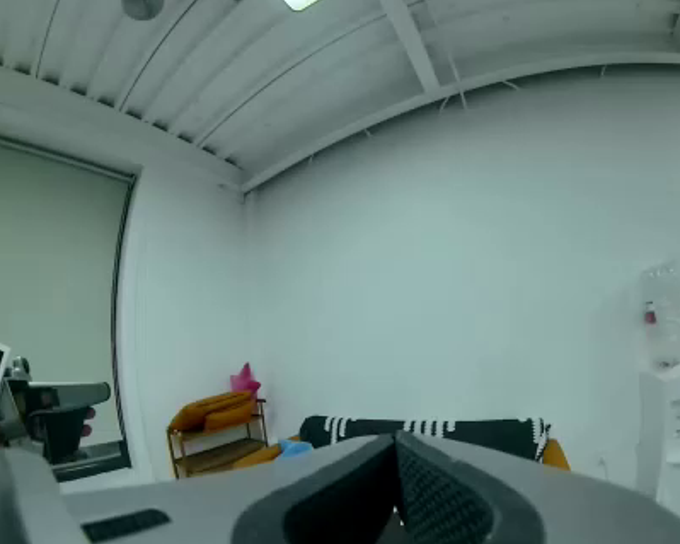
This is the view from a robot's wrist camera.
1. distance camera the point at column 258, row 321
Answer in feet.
7.3
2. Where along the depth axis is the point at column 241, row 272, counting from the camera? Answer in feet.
7.7
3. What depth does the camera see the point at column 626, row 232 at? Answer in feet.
2.7
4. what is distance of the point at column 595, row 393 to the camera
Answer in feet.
2.5
